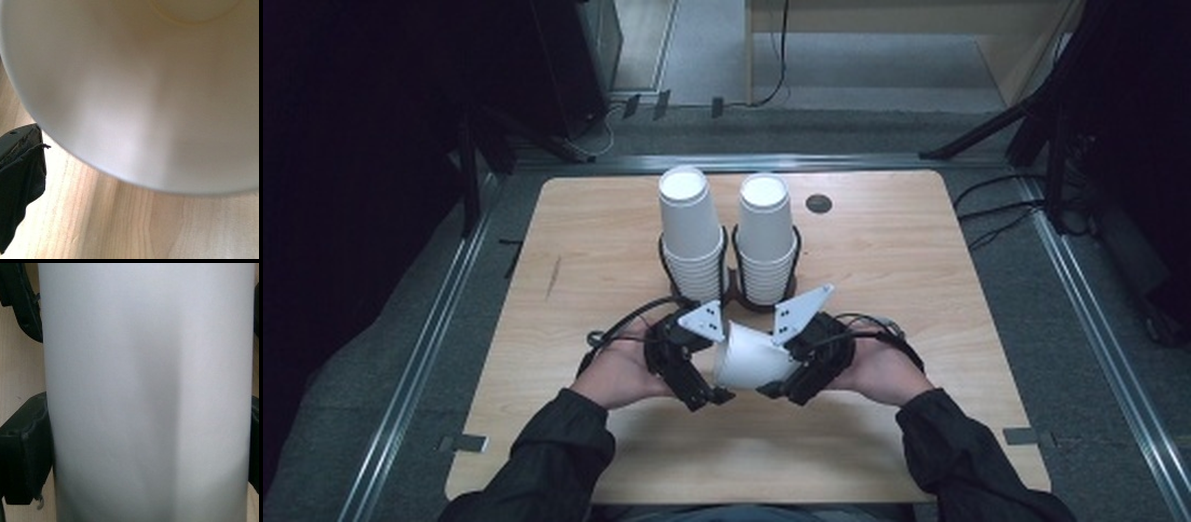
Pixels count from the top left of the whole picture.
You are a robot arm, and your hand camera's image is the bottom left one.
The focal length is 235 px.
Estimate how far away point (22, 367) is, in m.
0.206
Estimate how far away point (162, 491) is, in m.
0.062
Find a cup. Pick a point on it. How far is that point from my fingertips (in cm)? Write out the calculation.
Where the fingertips would meet: at (140, 406), depth ≈ 11.2 cm
Cup: at (147, 392), depth ≈ 5.9 cm
Forward = object depth - fingertip depth = 5.9 - 11.2 = -5.3 cm
Right of the fingertips ≈ -0.2 cm
Down from the fingertips ≈ -0.6 cm
Straight-line distance = √(forward² + right² + down²) = √((-5.3)² + (-0.2)² + (-0.6)²) = 5.3 cm
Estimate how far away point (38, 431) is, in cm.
7.0
